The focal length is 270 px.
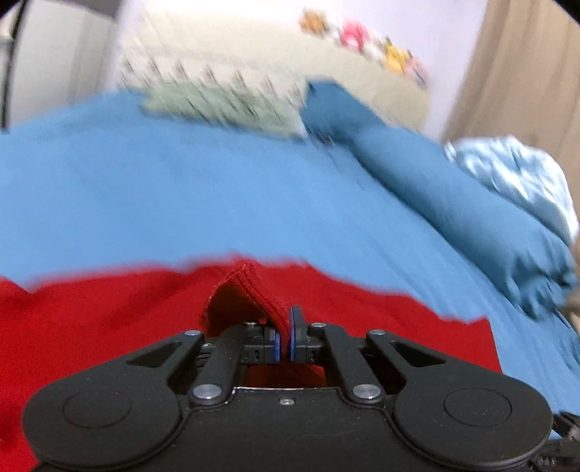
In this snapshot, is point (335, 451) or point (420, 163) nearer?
point (335, 451)

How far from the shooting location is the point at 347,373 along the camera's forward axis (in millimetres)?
69

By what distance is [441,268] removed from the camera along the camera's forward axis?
1.440 feet

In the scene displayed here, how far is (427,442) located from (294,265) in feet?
0.87

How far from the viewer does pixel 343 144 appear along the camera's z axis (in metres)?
1.10

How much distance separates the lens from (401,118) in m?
1.26

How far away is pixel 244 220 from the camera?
361 mm

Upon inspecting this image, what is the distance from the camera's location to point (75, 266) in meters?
0.19

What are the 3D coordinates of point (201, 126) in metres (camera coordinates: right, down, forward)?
(-0.273, -0.400, 0.754)

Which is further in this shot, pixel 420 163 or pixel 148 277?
pixel 420 163

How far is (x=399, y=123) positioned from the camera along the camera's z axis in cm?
127.1

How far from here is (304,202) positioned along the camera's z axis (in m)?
0.49

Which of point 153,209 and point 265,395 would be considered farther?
point 153,209

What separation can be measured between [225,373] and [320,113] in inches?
45.91

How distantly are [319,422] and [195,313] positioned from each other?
0.17 m

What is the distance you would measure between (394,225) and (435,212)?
126 millimetres

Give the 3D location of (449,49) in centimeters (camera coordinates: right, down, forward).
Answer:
(96.5, -121.0, 103.8)
